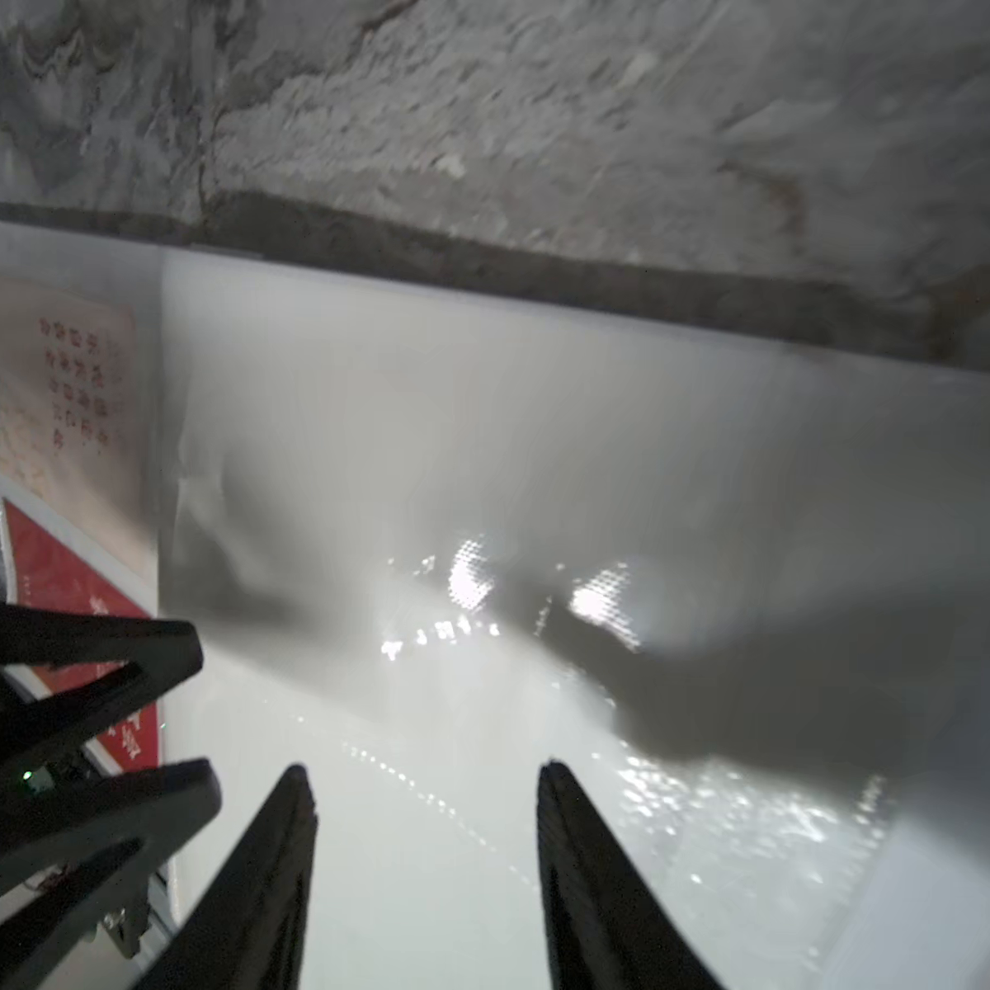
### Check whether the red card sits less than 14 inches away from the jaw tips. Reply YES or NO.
YES

